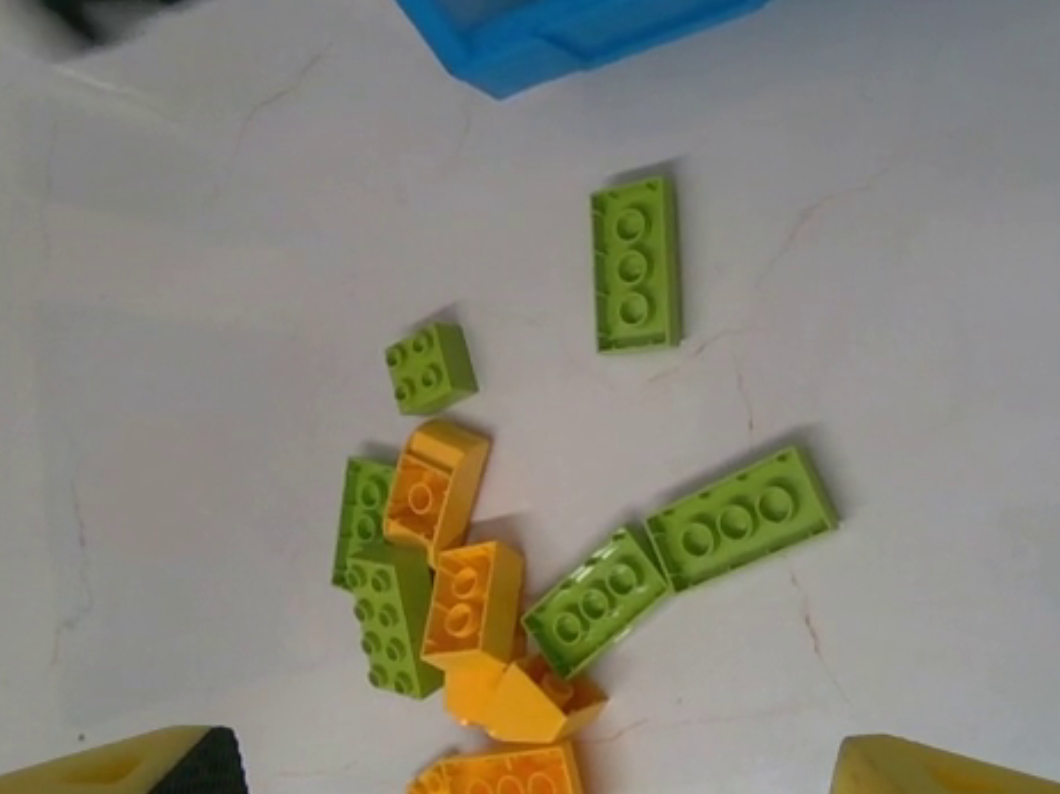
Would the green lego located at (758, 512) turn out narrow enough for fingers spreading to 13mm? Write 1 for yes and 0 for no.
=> 0
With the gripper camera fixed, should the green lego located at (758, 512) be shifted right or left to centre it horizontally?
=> left
